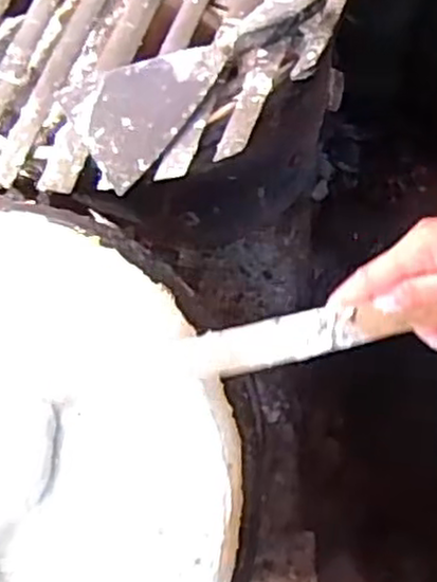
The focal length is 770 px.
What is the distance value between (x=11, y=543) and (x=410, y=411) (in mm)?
914

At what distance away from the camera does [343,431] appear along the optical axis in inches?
52.42

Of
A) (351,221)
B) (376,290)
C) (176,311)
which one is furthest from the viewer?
(351,221)

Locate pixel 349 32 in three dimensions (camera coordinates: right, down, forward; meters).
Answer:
(0.157, -0.312, 0.885)

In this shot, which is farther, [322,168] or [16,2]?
[322,168]

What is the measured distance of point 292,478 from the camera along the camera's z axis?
1.03 m

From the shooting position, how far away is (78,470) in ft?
1.74

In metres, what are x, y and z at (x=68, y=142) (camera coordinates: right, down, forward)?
(-0.115, -0.116, 0.598)

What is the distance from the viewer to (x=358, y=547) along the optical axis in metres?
1.29

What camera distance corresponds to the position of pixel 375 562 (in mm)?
1281

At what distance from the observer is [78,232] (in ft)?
1.85

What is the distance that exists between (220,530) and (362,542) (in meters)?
0.84

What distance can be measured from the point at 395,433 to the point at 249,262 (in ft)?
1.48

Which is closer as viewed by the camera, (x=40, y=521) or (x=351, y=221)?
(x=40, y=521)

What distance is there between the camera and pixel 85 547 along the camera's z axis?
0.53 m

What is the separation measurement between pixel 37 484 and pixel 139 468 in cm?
6.5

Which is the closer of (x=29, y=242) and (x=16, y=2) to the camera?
(x=29, y=242)

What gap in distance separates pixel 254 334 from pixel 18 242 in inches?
7.26

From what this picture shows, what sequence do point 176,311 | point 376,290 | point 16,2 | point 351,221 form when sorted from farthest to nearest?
point 351,221 > point 16,2 > point 176,311 > point 376,290

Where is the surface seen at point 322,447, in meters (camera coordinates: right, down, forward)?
(0.179, 0.262, 1.335)

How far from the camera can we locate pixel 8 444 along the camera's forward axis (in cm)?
53.3

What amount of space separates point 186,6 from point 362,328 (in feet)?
0.98

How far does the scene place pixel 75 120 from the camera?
598mm
